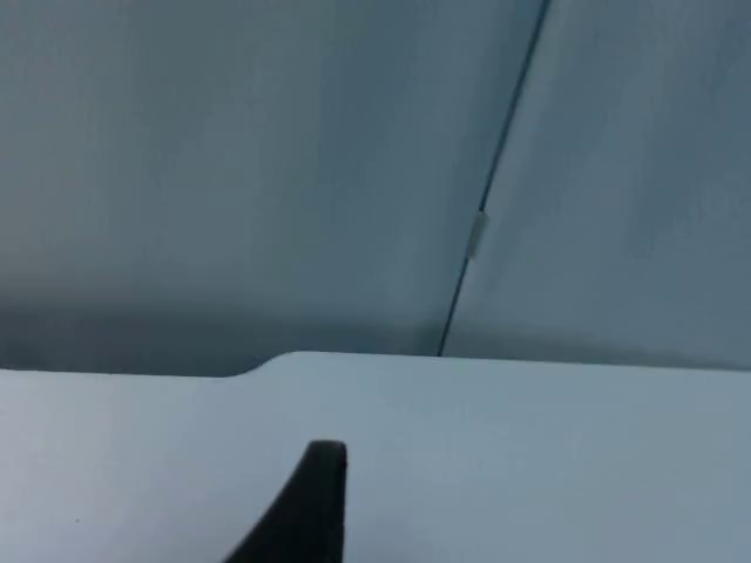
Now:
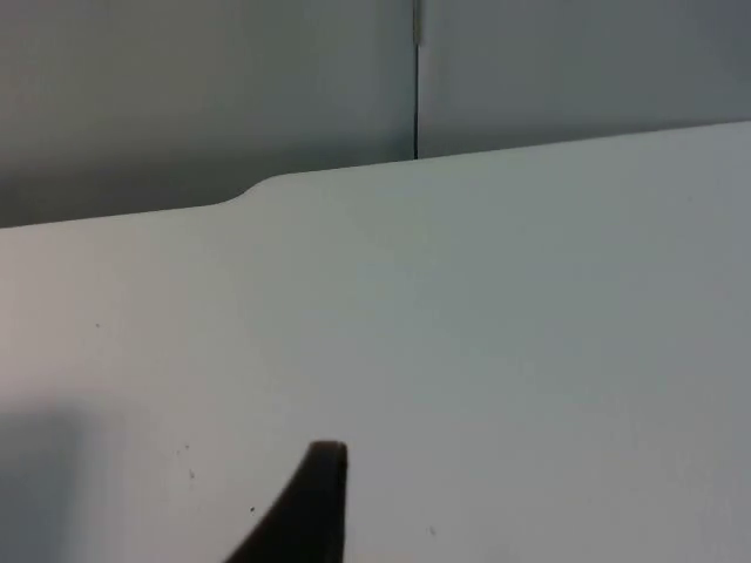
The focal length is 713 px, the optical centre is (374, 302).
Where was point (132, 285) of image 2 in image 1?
[122, 470]
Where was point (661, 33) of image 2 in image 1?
[717, 288]
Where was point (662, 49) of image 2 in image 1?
[714, 302]
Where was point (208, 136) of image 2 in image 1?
[233, 296]
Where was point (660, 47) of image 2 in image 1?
[712, 299]
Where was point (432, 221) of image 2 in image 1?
[451, 443]
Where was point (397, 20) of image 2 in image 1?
[453, 232]
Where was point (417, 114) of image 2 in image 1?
[452, 312]
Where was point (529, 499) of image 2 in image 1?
out of view
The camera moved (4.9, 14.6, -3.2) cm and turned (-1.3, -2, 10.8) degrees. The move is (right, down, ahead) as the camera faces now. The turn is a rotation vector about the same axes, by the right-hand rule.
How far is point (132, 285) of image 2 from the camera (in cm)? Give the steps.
Same point in image 1: (122, 470)
Lens distortion: small
Corrected for the turn = (122, 470) rotated by (1.3, 2, -10.8) degrees = (185, 492)
Shift in y = 492 - 285 = 207 px
Pixels from centre = 492 - 302 = 190 px
Depth = (focal length · move down - pixels from centre · move ahead) / shift = (713 · 14.6 - 190 · (-3.2)) / 207 = (10409.8 - (-608)) / 207 = 11017.8 / 207 = 53.2 cm
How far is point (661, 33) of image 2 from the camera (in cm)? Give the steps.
Same point in image 1: (717, 288)
Lens distortion: small
Corrected for the turn = (717, 288) rotated by (1.3, 2, -10.8) degrees = (738, 204)
Shift in y = 204 - 33 = 171 px
Pixels from centre = 204 - 302 = -98 px
Depth = (focal length · move down - pixels from centre · move ahead) / shift = (713 · 14.6 - (-98) · (-3.2)) / 171 = (10409.8 - 313.6) / 171 = 10096.2 / 171 = 59.0 cm
